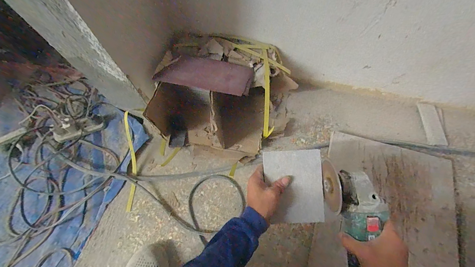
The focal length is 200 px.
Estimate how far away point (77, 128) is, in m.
0.691
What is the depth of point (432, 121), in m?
0.642
